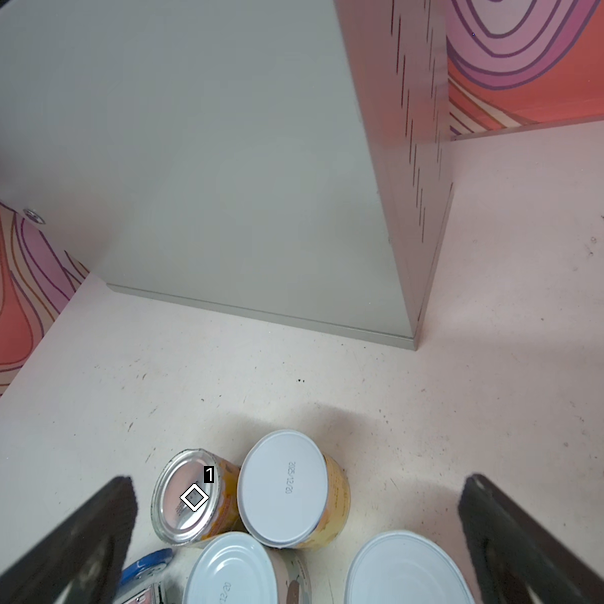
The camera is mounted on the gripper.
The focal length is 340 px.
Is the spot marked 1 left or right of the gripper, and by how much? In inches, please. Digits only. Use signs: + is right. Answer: -3.0
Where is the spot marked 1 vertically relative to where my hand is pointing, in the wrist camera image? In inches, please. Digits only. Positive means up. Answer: -6.3
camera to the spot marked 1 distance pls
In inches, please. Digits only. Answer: 10.4
